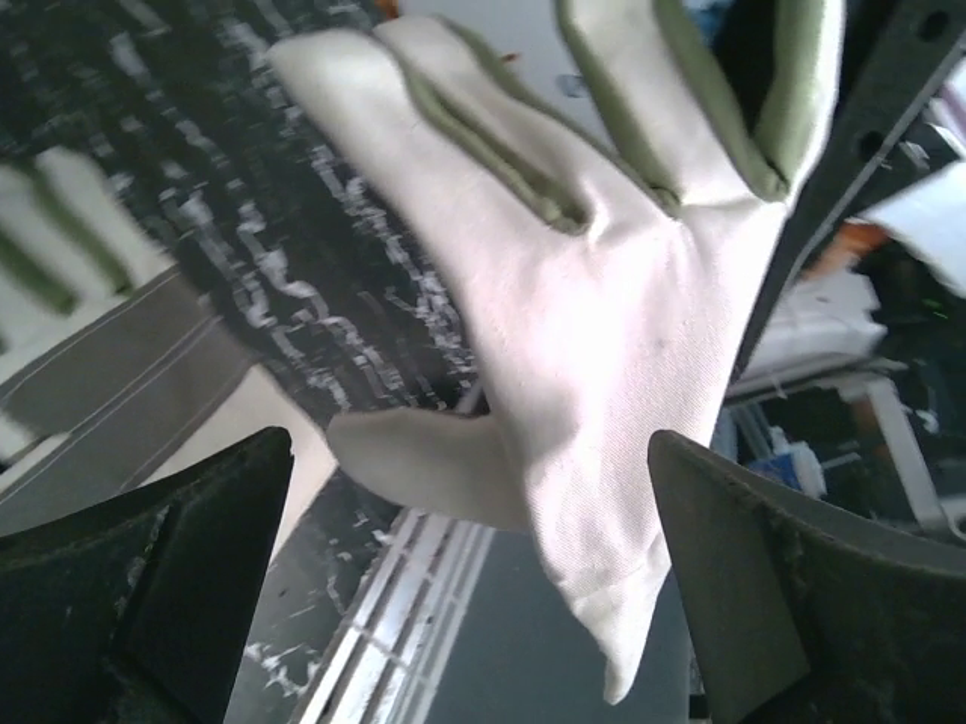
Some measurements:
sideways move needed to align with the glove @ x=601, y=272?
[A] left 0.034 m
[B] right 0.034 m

[B]

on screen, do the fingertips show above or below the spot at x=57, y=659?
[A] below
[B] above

[B]

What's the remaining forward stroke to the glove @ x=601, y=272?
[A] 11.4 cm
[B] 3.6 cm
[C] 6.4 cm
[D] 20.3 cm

[B]

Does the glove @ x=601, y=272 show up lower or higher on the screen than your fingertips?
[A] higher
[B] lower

[A]

